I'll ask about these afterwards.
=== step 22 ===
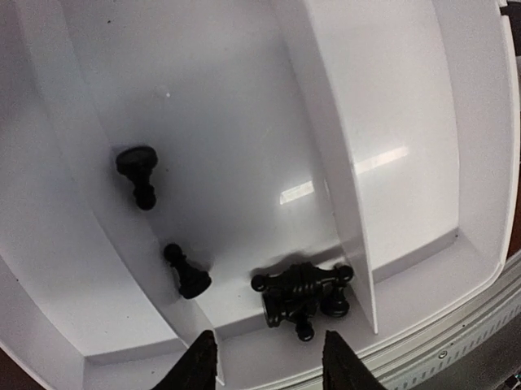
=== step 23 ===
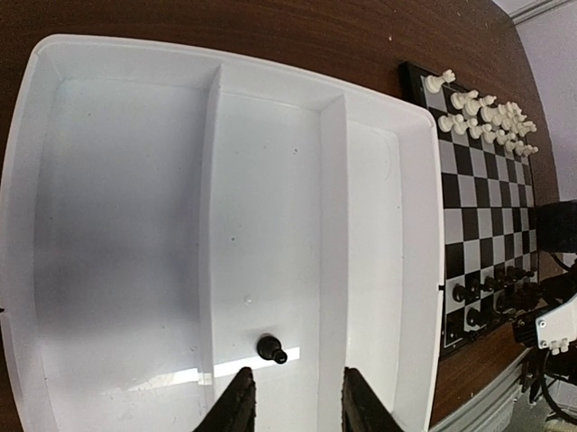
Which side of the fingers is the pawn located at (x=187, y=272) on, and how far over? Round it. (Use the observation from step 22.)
Maybe 4 cm to the left.
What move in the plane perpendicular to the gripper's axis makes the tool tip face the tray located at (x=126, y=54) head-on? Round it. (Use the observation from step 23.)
It needs 9 cm to the left and 12 cm up.
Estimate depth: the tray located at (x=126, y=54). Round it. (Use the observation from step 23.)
That's 12 cm.
